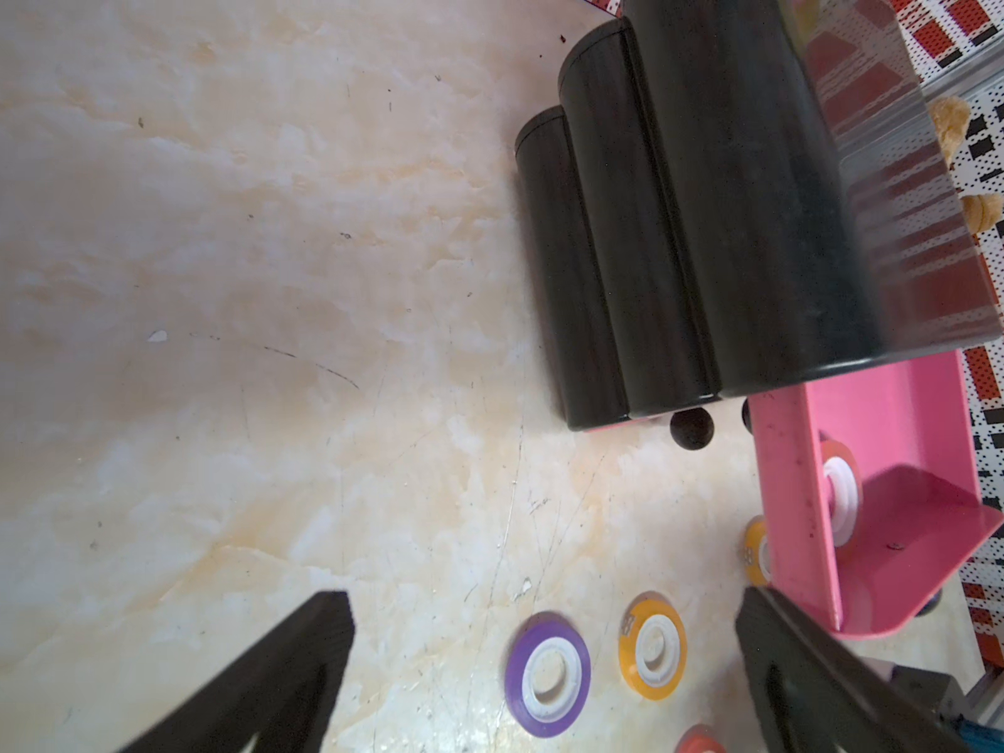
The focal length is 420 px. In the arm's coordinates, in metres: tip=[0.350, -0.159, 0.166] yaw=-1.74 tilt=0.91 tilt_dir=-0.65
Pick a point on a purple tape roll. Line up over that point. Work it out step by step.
Purple tape roll: pixel (547, 712)
Where the gripper would land: (393, 555)
Offset right in the picture ≈ 0.092 m
Offset up in the picture ≈ -0.081 m
Picture right, in the arm's axes = (cos(yaw), sin(yaw)) = (cos(-1.74), sin(-1.74)) = (-0.168, -0.986)
Picture up, in the arm's axes = (-sin(yaw), cos(yaw)) = (0.986, -0.168)
Move = offset right × picture right + offset up × picture up = 0.092 × (-0.168, -0.986) + (-0.081) × (0.986, -0.168) = (-0.095, -0.077) m
New position = tip + move = (0.350, -0.159) + (-0.095, -0.077) = (0.255, -0.236) m
Distance to move = √((-0.095)² + (-0.077)²) = 0.122 m
Lined up before the move (within 0.02 m)? 0.122 ≥ 0.02, so no
